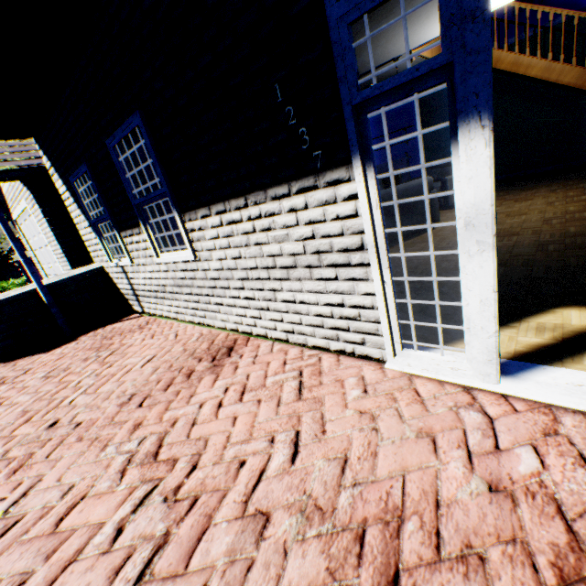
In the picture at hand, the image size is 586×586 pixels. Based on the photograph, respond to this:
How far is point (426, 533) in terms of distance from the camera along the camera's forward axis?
4.25 feet

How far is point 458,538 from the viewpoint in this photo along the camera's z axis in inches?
49.3

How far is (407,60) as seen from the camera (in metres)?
5.54

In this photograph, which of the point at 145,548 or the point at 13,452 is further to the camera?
the point at 13,452

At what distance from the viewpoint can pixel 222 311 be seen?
3.67 m

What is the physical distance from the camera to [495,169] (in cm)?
930

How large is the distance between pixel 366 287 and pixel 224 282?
1.79m

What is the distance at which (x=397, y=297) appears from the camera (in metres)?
3.37

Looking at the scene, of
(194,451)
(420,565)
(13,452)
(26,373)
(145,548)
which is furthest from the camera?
(26,373)

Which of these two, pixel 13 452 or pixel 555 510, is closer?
pixel 555 510

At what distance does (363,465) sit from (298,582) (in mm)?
617

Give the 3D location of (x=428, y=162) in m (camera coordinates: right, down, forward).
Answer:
(4.81, -4.62, 10.38)

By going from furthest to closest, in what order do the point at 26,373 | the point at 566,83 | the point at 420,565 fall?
the point at 566,83 > the point at 26,373 > the point at 420,565

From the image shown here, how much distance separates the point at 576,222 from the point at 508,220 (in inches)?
38.9

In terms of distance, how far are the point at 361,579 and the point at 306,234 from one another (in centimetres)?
199

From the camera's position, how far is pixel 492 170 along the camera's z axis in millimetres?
1416

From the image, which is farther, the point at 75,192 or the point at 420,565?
the point at 75,192

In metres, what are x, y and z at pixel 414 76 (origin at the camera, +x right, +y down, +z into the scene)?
(0.60, -1.07, 1.45)

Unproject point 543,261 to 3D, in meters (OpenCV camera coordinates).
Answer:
(2.79, -0.35, 3.26)

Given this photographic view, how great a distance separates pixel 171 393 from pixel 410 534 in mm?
2275

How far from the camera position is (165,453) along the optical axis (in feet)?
6.89

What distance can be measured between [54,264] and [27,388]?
7332mm

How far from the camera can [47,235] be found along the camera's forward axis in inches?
315
